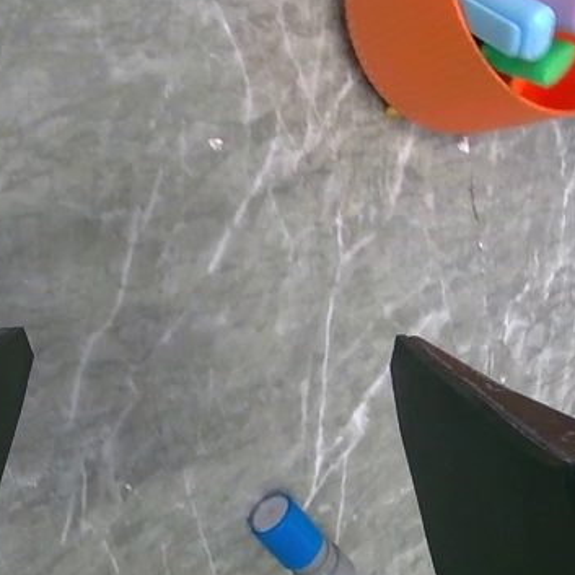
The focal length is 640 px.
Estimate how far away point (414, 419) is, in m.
0.130
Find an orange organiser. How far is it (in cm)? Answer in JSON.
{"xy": [416, 46], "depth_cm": 30.9}
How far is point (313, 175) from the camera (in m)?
0.361
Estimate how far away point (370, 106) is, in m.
0.377
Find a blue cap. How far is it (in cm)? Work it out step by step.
Pixel: (280, 526)
Opposite edges: (261, 502), (312, 562)
Size in pixels = √((312 − 261)² + (562 − 502)²) = 79 px
Physical size ≈ 4.0 cm
Depth = focal length × physical size ÷ size in pixels = 640 × 4.0 ÷ 79 = 32.4 cm
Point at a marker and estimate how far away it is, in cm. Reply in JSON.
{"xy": [505, 18], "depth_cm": 26.2}
